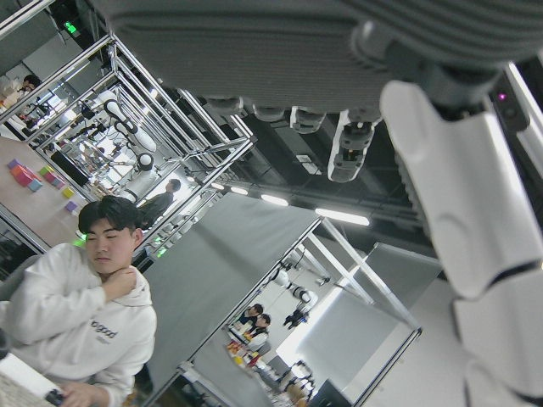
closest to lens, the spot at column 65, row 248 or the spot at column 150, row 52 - The spot at column 150, row 52.
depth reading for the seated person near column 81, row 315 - 50.7 inches.
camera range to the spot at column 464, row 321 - 3.3 inches.
